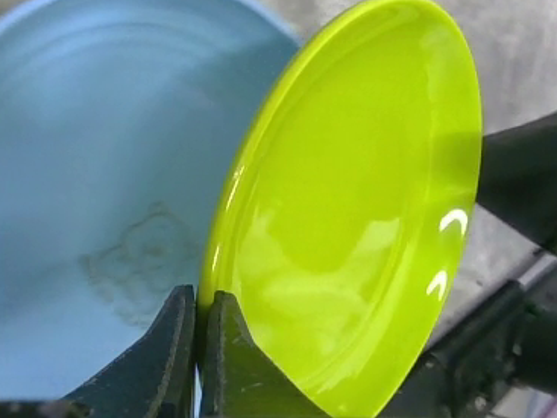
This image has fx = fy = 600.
[request] Which one's nearer, pixel x=105, y=338 or pixel x=28, y=57?
[reply] Pixel x=28, y=57
[request] Which one's nearer, pixel x=93, y=277 or pixel x=439, y=400?
[reply] Pixel x=93, y=277
[request] Which one's nearer, pixel x=76, y=63 or pixel x=346, y=25?
[reply] Pixel x=346, y=25
[request] Could you estimate how far pixel x=66, y=233 is from the camera?
[reply] Around 20.0 centimetres
